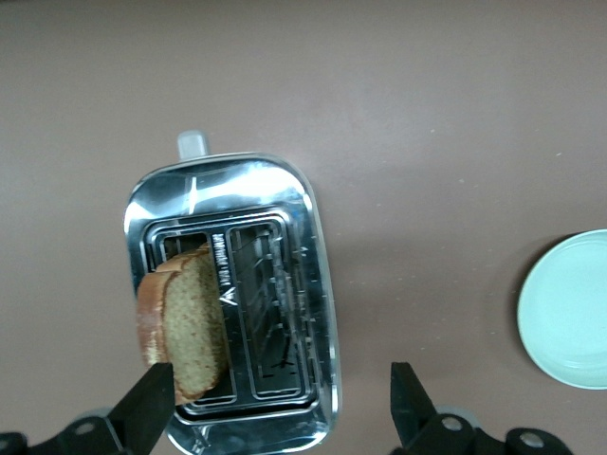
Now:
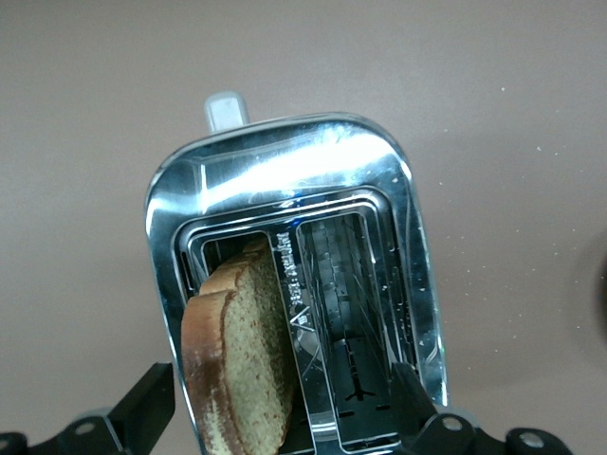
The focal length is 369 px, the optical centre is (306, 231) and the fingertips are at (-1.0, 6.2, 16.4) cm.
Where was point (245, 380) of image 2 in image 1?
[180, 333]
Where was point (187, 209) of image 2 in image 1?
[153, 214]
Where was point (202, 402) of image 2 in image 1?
[146, 340]
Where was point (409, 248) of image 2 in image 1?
[305, 251]
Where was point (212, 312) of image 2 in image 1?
[159, 282]
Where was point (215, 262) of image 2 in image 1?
[174, 253]
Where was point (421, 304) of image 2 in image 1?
[313, 292]
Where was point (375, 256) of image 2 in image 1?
[282, 255]
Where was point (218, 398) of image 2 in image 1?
[156, 338]
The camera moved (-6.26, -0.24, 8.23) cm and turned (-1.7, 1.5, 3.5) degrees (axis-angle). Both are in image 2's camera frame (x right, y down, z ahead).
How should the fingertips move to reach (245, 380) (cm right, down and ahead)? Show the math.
Match in image 1: (180, 333)
Lens distortion: small
With the camera's turn undone = (180, 333) rotated by (1.7, -1.5, -3.5) degrees = (176, 330)
Parallax in x = 176 - 245 = -69 px
Pixels from centre = 176 - 306 = -130 px
Depth = (focal length * move right - pixels from centre * move ahead) / parallax = (369 * (-6.26) - (-130) * 8.23) / (-69) = (-2309.94 - (-1069.9)) / (-69) = -1240.04 / (-69) = 18.0 cm
Right of the camera = (x - centre x) * depth / focal length = (245 - 306) * 18.0 / 369 = -3.0 cm
Down from the camera = (y - centre y) * depth / focal length = (380 - 231) * 18.0 / 369 = 7.3 cm
From the fingertips = (right, down, depth) - fingertips = (-3.0, 7.3, 18.0) - (-1.0, 6.2, 16.4) = (-2.0, 1.1, 1.6) cm
Is that point where the fingertips would close? maybe
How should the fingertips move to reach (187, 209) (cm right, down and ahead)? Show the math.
Match in image 1: (153, 214)
Lens distortion: small
With the camera's turn undone = (153, 214) rotated by (1.7, -1.5, -3.5) degrees = (140, 213)
Parallax in x = 140 - 187 = -47 px
Pixels from centre = 140 - 306 = -166 px
Depth = (focal length * move right - pixels from centre * move ahead) / parallax = (369 * (-6.26) - (-166) * 8.23) / (-47) = (-2309.94 - (-1366.18)) / (-47) = -943.76 / (-47) = 20.1 cm
Right of the camera = (x - centre x) * depth / focal length = (187 - 306) * 20.1 / 369 = -6.5 cm
Down from the camera = (y - centre y) * depth / focal length = (209 - 231) * 20.1 / 369 = -1.2 cm
From the fingertips = (right, down, depth) - fingertips = (-6.5, -1.2, 20.1) - (-1.0, 6.2, 16.4) = (-5.5, -7.4, 3.7) cm
Is that point where the fingertips would close? no
